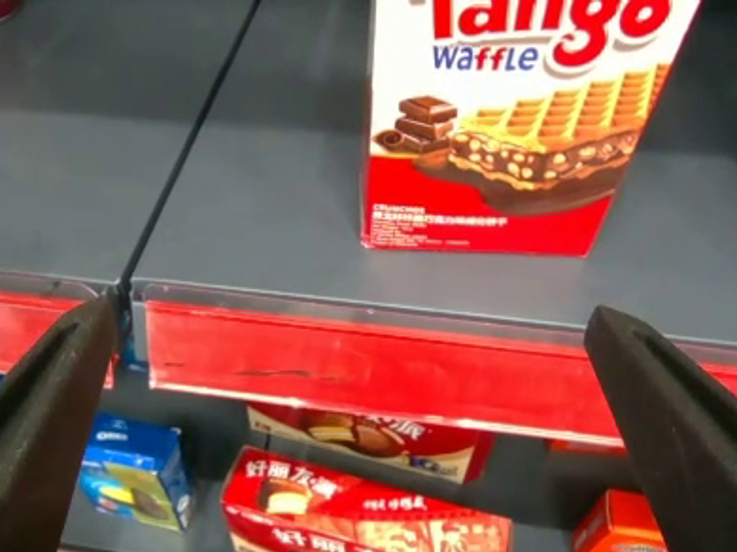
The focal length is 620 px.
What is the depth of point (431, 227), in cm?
26.1
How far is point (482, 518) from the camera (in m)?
0.491
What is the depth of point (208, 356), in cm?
26.8
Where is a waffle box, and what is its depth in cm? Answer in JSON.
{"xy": [516, 82], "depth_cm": 20.9}
